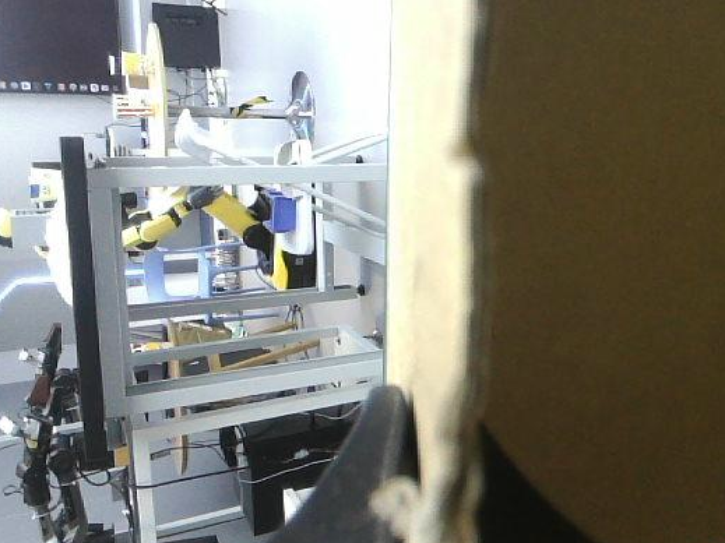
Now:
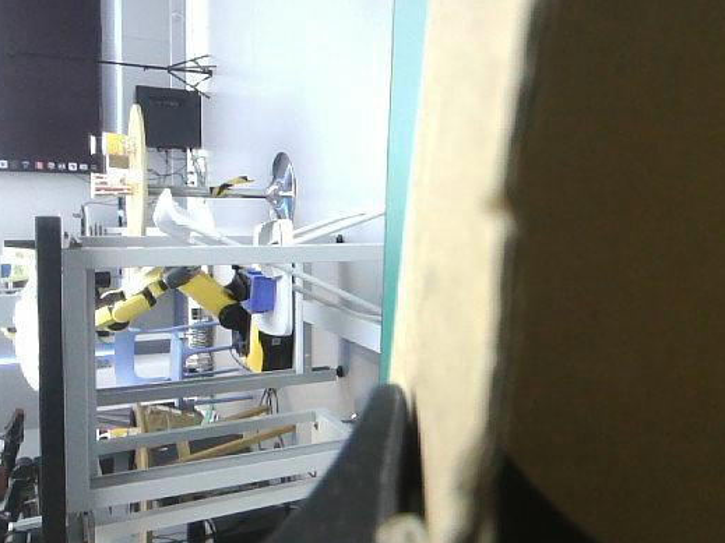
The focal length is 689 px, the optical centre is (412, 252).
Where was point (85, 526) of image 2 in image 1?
[123, 430]
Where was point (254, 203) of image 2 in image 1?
[274, 123]
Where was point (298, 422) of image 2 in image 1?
[322, 337]
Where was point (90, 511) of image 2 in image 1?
[127, 416]
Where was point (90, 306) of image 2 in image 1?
[117, 226]
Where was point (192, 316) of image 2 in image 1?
[218, 236]
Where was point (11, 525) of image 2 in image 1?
[55, 429]
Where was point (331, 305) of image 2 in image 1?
[352, 225]
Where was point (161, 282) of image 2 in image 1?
[185, 203]
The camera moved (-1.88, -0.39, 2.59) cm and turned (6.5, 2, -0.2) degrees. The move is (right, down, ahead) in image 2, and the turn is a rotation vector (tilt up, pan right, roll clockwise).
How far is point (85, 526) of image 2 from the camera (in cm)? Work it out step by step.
In image 1: (123, 430)
Lens distortion: small
Without the rotation = (123, 430) rotated by (-6.5, -2, 0.2) degrees = (82, 519)
Parallax in y = 519 - 526 = -7 px, too small to triangulate
Estimated depth ≈ 174.5 cm
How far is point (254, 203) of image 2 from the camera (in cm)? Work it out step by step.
In image 1: (274, 123)
Lens distortion: small
Without the rotation = (274, 123) rotated by (-6.5, -2, 0.2) degrees = (251, 201)
Parallax in x = 251 - 254 = -3 px, too small to triangulate
Estimated depth ≈ 393.4 cm
